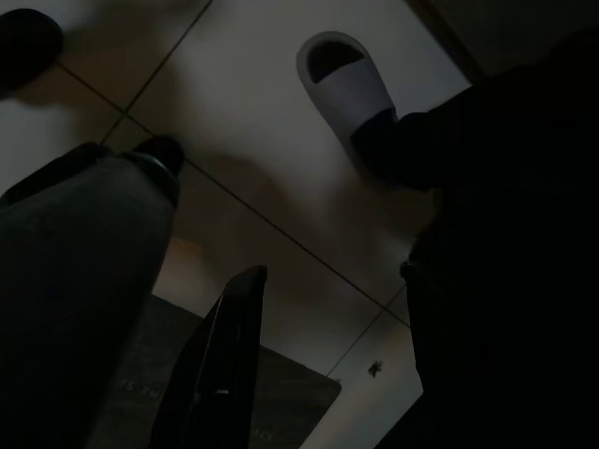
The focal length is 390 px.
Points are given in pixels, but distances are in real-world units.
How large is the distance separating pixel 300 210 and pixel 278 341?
0.25m

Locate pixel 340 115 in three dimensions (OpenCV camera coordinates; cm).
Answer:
(5.8, -15.3, 54.8)

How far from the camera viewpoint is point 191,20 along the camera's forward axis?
506mm

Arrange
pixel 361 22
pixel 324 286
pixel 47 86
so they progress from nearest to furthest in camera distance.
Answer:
pixel 47 86 < pixel 361 22 < pixel 324 286

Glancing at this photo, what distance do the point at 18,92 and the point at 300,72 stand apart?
36.2 cm

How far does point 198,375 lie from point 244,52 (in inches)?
21.07

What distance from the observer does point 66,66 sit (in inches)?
19.26

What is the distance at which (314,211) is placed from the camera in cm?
62.9

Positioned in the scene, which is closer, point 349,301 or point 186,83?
point 186,83

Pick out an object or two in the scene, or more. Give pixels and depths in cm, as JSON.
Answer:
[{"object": "white slipper", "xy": [346, 93], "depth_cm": 53.0}]

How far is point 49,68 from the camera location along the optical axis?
1.594ft

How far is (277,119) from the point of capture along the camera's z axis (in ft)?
1.88

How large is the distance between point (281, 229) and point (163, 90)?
26.3 cm

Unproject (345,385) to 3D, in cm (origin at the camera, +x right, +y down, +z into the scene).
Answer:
(9.0, 31.3, 76.6)

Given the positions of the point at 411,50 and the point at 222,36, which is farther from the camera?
the point at 411,50

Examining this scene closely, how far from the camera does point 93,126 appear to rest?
0.52m

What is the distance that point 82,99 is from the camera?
503mm

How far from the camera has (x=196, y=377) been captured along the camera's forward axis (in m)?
0.07
